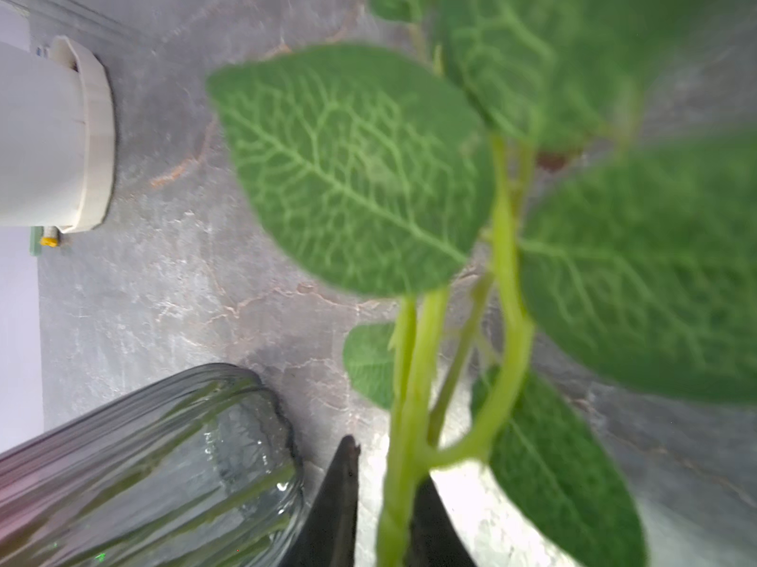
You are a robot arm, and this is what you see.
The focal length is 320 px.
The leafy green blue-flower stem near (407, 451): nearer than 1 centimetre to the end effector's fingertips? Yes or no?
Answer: no
